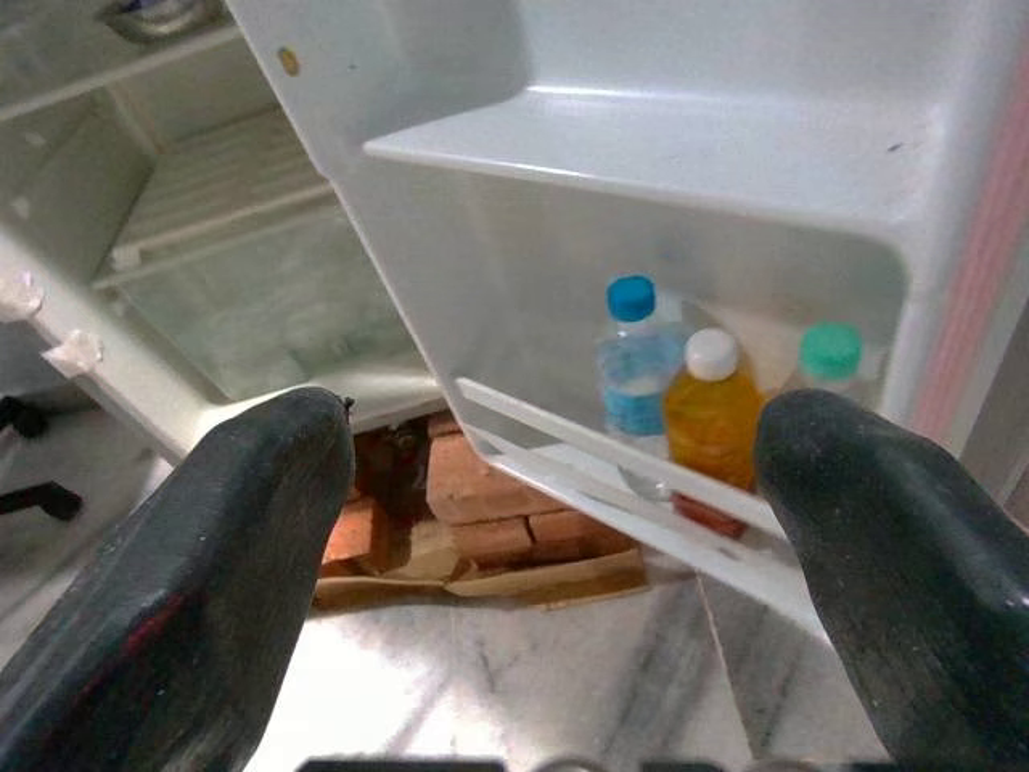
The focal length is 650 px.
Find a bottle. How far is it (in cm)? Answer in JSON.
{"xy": [637, 353], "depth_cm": 43.8}
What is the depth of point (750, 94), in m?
0.294
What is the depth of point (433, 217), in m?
0.443
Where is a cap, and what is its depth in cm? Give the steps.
Pixel: (713, 353)
Edge pixels: (685, 354), (737, 354)
Size in pixels = 737 - 685 = 52 px
True size ≈ 3.1 cm
Depth = focal length × true size / size in pixels = 650 × 3.1 / 52 = 38.8 cm
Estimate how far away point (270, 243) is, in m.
0.689
